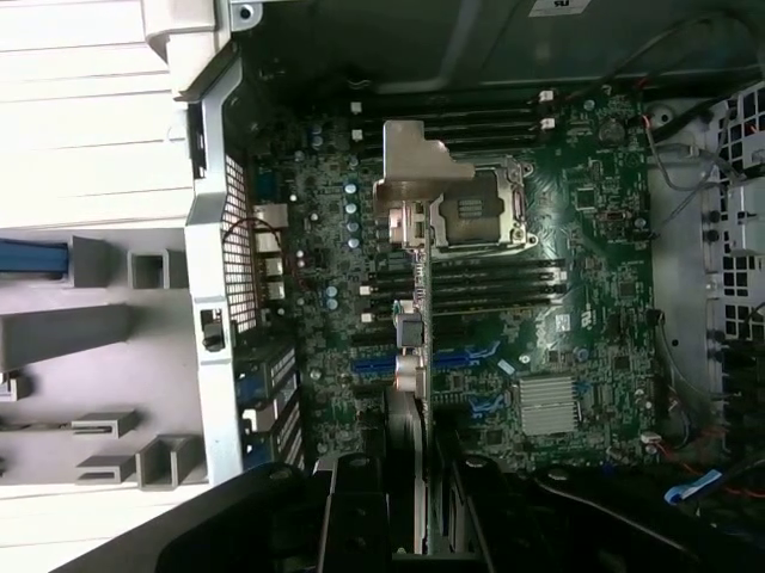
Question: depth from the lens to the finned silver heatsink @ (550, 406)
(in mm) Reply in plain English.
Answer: The camera sees the finned silver heatsink @ (550, 406) at a depth of 365 mm.

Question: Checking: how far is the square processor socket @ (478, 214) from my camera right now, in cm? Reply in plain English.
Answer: The square processor socket @ (478, 214) appears at a camera distance of 36.1 cm.

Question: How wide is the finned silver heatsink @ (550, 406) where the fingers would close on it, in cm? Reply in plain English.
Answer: The finned silver heatsink @ (550, 406) measures 4.3 cm across.

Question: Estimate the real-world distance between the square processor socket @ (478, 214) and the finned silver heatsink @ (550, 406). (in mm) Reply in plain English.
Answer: distance from the square processor socket @ (478, 214) to the finned silver heatsink @ (550, 406) is roughly 160 mm

